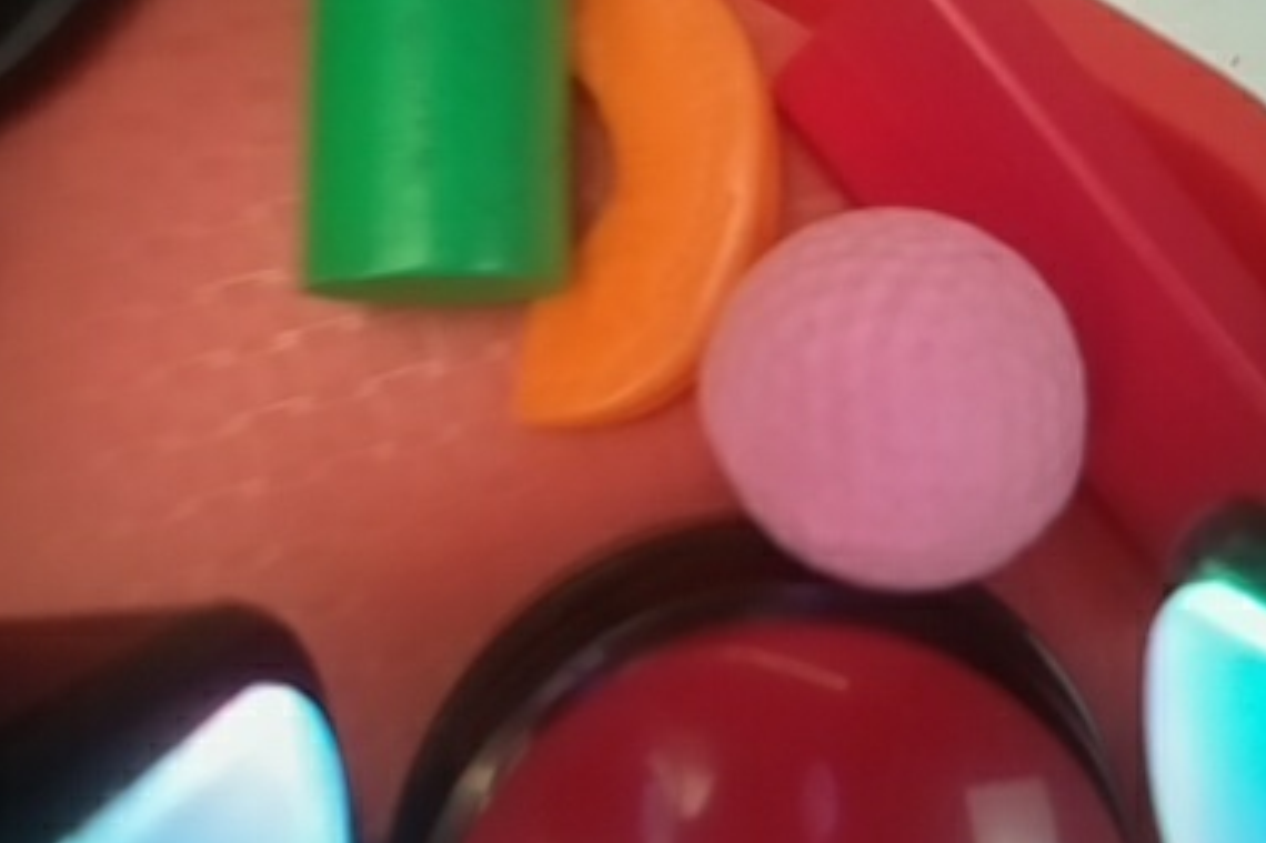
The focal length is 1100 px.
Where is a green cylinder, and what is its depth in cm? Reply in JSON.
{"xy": [441, 98], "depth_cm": 11.6}
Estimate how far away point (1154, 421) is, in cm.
13.1
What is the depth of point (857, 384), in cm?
10.9
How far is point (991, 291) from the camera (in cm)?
11.4
